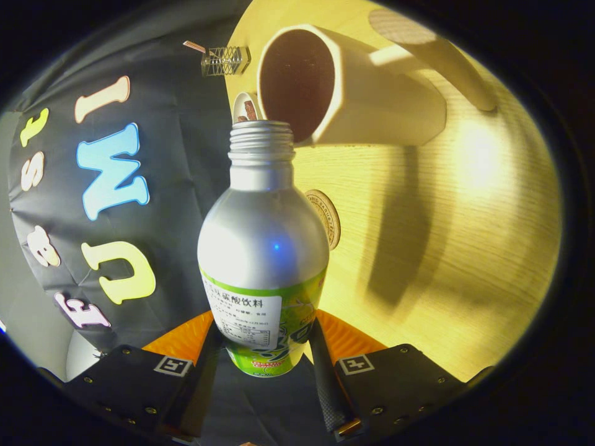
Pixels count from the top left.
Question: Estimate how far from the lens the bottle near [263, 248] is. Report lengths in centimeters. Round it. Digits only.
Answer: 7

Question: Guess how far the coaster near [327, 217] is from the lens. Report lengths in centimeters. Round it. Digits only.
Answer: 30

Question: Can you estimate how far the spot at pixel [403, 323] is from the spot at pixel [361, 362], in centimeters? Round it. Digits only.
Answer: 20

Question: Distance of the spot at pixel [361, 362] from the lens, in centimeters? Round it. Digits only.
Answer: 7

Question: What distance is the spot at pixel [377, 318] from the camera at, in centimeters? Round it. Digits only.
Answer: 25

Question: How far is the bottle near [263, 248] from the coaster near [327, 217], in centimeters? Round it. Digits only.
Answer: 23

